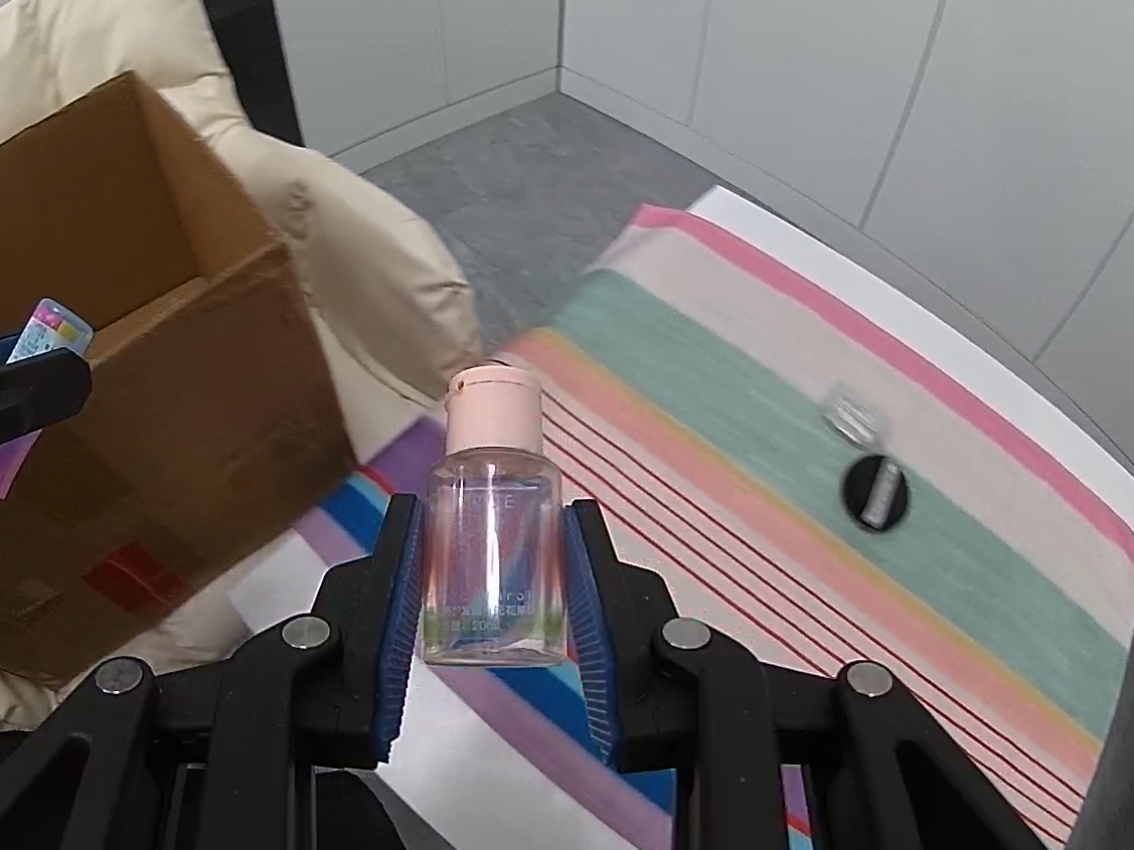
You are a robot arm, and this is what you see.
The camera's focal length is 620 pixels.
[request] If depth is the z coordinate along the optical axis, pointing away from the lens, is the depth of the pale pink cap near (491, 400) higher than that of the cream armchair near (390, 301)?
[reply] no
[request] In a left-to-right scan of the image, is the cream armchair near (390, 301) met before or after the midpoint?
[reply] before
